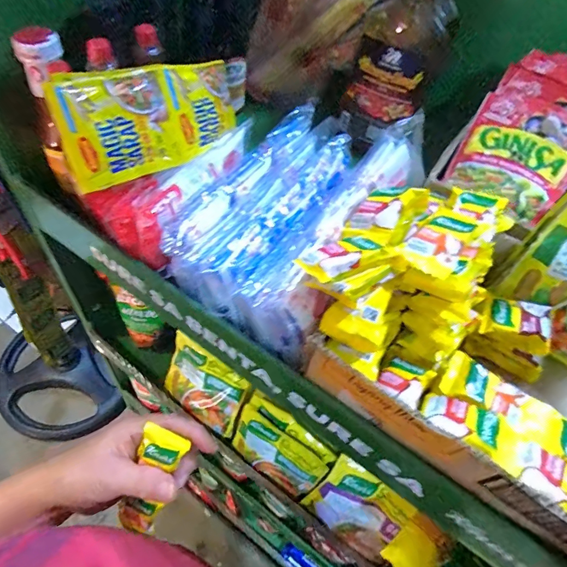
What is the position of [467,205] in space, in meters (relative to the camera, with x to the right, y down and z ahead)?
(0.134, -0.058, 0.307)

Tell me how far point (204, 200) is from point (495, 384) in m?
0.248

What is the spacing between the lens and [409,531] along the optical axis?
39.1 cm

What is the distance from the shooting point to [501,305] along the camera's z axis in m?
0.328

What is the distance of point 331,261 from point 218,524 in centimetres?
120.6

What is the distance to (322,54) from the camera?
0.478 m

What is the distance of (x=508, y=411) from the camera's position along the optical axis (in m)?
0.287

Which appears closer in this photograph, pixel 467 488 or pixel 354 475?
pixel 467 488

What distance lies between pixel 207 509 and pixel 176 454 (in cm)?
105.0

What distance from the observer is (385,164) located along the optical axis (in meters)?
0.318

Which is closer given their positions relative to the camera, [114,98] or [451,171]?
[114,98]

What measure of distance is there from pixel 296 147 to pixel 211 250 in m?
0.145

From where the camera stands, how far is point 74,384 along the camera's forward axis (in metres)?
1.288

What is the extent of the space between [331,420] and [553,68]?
39.5 cm

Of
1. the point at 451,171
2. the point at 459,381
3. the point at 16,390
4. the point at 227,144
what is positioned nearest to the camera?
the point at 459,381

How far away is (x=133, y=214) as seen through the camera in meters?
0.292

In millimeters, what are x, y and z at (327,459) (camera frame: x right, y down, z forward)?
(46, 188, 447)

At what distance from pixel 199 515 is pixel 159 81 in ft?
4.058

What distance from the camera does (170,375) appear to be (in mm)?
547

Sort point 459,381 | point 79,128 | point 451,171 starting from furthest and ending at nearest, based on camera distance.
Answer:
1. point 451,171
2. point 459,381
3. point 79,128

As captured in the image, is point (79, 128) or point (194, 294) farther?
point (194, 294)

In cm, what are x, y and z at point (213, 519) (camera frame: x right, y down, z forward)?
(-20.6, 68.2, 118.9)

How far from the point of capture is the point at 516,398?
294 mm
